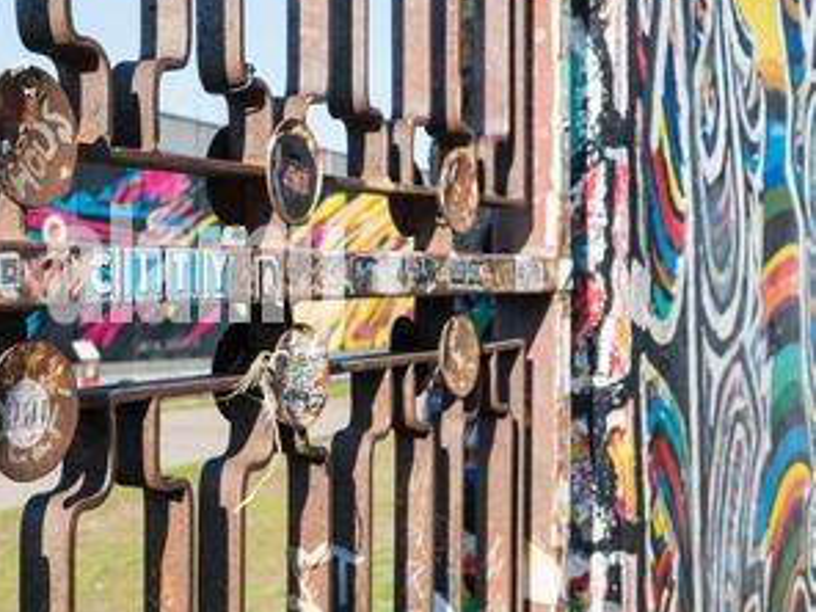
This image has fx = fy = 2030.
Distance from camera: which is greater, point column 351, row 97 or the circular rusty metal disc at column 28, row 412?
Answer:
point column 351, row 97
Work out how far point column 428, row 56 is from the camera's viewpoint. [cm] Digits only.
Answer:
195.3
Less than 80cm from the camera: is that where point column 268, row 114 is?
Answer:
No
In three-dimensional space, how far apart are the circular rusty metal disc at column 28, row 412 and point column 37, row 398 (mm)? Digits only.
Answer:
13
